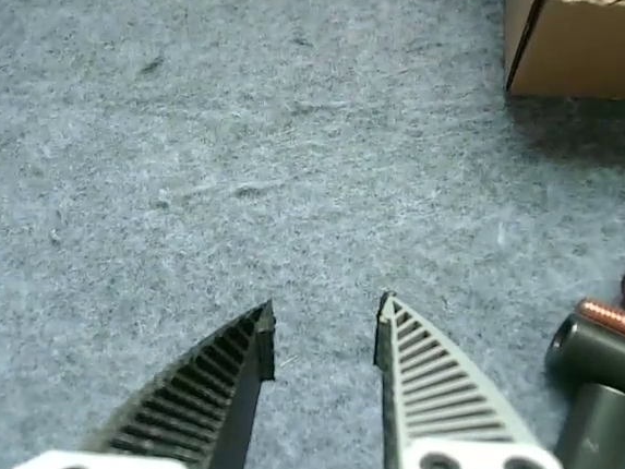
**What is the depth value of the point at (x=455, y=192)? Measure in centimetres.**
About 18.1 centimetres from the camera.

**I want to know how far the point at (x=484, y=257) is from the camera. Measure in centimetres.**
Approximately 17.1 centimetres.

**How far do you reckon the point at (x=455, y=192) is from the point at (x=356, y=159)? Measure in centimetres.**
Best guess: 3.9 centimetres.

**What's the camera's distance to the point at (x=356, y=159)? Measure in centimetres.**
Its depth is about 19.2 centimetres.

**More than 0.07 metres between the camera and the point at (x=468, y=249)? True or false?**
true

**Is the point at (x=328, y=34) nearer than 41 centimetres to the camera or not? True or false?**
true

